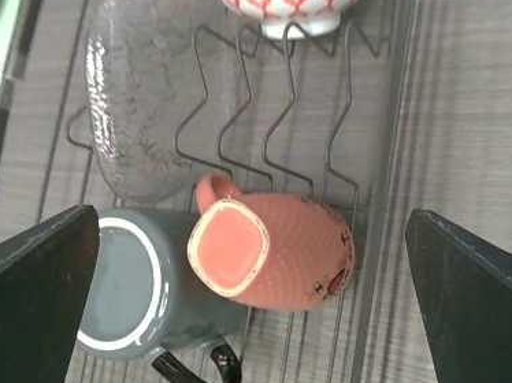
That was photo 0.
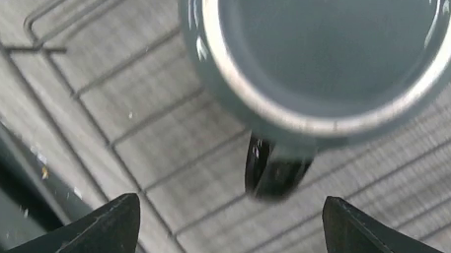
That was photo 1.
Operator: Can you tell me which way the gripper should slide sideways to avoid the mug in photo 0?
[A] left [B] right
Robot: [B]
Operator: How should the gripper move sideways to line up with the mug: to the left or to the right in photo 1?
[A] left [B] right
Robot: [B]
